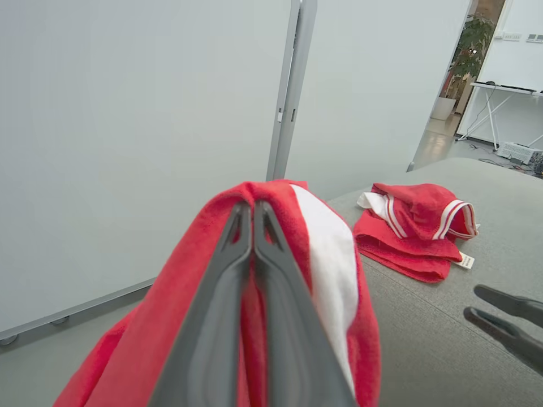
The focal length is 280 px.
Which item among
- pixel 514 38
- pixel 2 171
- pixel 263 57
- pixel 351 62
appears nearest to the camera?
pixel 2 171

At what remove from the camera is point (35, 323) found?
1.681 feet

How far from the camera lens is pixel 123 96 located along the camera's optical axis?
0.451m

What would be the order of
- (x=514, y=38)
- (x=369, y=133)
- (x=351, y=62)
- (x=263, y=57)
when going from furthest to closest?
(x=514, y=38) → (x=369, y=133) → (x=351, y=62) → (x=263, y=57)

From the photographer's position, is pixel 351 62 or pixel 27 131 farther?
pixel 351 62

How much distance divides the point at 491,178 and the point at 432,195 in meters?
0.569

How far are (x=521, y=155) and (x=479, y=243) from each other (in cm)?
359.6

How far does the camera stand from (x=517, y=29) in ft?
10.167

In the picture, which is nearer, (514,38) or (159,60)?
(159,60)

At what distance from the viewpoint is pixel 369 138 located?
108.5cm

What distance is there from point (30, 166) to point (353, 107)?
0.889 m

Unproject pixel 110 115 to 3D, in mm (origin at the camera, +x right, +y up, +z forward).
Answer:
(-281, 154, 449)

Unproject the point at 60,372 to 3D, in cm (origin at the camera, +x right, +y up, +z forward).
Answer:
(-41.7, -33.8, 50.0)

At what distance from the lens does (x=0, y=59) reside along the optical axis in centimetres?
31.9

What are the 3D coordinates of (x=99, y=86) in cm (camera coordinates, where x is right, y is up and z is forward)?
(-28.3, 19.4, 41.8)

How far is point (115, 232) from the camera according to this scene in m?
0.550

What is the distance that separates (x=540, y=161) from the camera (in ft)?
9.200

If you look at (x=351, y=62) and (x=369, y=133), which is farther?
(x=369, y=133)

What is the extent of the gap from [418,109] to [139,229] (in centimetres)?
124.5

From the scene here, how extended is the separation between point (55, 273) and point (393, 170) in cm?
135.1

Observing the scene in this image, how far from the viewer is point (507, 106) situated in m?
3.353

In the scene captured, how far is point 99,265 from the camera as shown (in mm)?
557

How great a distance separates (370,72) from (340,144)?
24.9 cm
